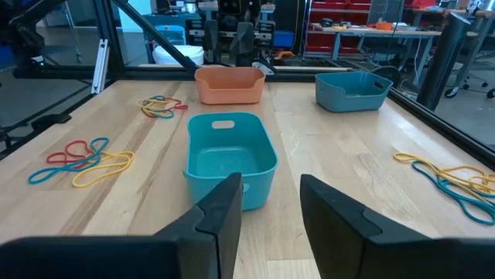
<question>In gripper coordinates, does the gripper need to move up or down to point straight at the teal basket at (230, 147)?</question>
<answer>down</answer>
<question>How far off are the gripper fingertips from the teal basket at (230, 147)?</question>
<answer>28.7 centimeters</answer>
